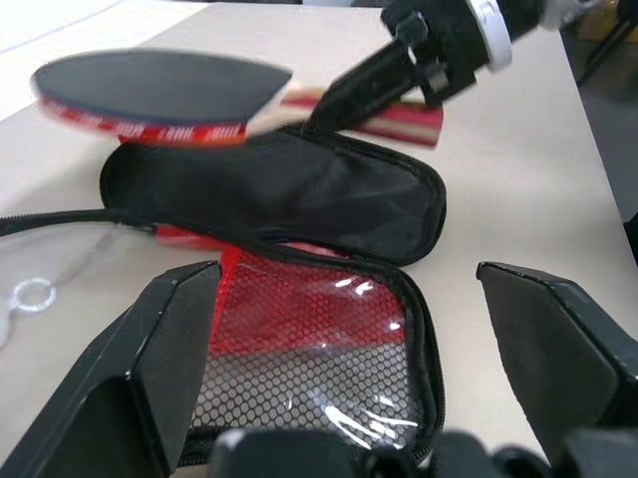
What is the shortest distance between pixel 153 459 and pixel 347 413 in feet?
0.386

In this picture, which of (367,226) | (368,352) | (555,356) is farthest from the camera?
(367,226)

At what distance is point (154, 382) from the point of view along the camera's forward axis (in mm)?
63

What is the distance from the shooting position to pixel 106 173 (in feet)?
1.000

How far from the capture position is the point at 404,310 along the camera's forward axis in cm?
20.9

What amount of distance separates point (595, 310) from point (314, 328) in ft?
0.472

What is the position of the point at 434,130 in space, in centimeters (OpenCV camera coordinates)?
(7.0, -6.7, 24.1)

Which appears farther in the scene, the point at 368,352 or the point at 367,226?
the point at 367,226

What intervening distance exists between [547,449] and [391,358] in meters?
0.118

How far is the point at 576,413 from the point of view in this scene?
0.066 metres

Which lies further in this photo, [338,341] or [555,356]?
[338,341]

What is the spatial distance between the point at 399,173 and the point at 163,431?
0.272 m

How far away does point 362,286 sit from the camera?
0.220 meters

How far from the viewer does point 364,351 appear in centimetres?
19.2

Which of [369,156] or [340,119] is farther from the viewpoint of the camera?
[369,156]

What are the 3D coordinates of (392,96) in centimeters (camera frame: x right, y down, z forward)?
(4.1, -8.2, 22.1)

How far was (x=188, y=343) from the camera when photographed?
0.078m

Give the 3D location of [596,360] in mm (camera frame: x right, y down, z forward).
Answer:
(44, 19, 62)

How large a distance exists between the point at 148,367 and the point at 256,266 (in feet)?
0.556

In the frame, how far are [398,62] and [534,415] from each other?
0.605ft

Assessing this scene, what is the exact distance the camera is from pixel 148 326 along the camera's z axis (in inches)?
2.57

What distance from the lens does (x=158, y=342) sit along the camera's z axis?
65mm

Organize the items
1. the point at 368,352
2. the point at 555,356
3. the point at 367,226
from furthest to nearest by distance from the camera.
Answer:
the point at 367,226 → the point at 368,352 → the point at 555,356
